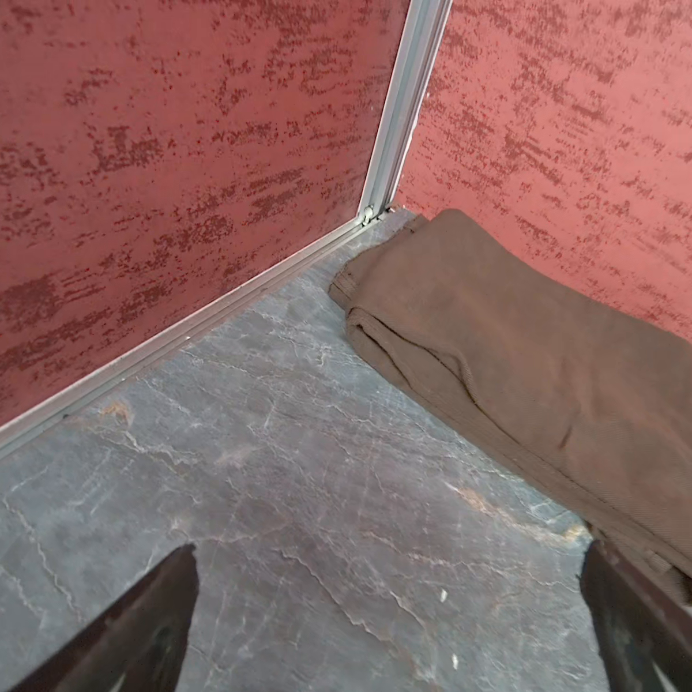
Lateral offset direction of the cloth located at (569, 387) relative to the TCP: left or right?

The answer is right.

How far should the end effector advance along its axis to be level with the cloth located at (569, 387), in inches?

Approx. 8.3 in.

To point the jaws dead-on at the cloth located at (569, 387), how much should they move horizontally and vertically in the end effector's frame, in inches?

Go 6.0 in right and 3.5 in down.

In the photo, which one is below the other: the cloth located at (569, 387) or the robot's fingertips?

In the photo, the robot's fingertips are below the cloth located at (569, 387).

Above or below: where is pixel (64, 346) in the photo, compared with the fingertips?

In the photo, pixel (64, 346) is above the fingertips.

